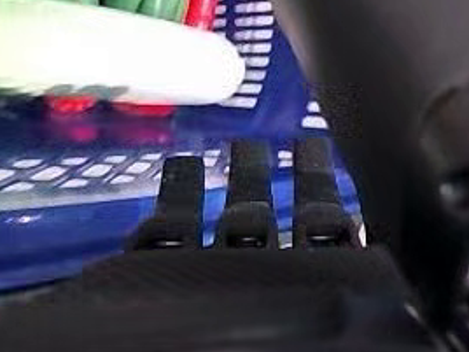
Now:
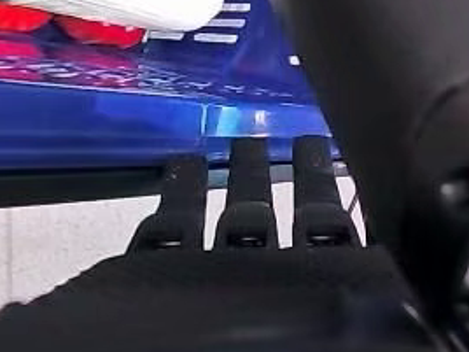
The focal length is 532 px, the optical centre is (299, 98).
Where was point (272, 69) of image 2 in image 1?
[290, 128]
